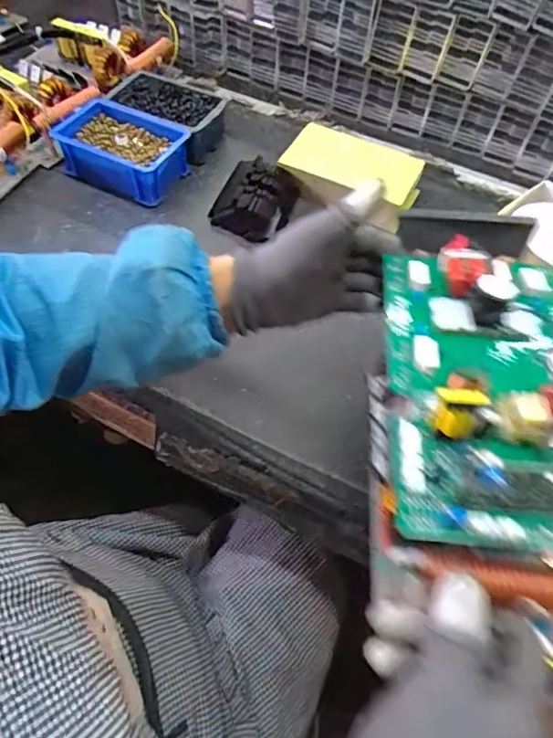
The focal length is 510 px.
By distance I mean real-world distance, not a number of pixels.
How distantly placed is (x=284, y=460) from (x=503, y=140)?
58.2cm

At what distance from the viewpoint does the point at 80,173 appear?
0.645 metres

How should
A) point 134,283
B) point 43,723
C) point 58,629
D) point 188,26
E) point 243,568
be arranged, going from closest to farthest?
point 43,723 < point 58,629 < point 134,283 < point 243,568 < point 188,26

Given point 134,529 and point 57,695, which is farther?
point 134,529

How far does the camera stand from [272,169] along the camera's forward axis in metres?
0.653

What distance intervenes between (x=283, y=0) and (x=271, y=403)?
537 millimetres

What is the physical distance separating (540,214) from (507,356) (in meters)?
0.247

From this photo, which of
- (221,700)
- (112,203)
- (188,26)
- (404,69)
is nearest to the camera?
(221,700)

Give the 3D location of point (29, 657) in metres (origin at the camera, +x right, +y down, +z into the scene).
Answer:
(-0.126, 0.147, 0.262)

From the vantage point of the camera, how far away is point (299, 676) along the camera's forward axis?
506 mm

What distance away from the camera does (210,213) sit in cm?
62.3

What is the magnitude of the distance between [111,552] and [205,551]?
0.360 ft

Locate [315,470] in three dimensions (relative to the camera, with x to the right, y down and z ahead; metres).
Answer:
(0.034, 0.090, 0.453)

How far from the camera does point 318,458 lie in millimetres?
467

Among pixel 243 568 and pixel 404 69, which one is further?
pixel 404 69

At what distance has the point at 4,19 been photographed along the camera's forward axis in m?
0.867

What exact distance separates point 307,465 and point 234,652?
20.4cm

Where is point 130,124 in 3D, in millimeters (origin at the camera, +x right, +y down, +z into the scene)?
(-187, -312, 656)

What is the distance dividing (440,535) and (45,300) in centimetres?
29.9

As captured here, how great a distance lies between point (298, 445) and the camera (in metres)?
0.475

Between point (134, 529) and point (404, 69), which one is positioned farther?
point (404, 69)

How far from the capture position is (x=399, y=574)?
334 millimetres

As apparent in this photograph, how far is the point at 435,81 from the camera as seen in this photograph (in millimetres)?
697
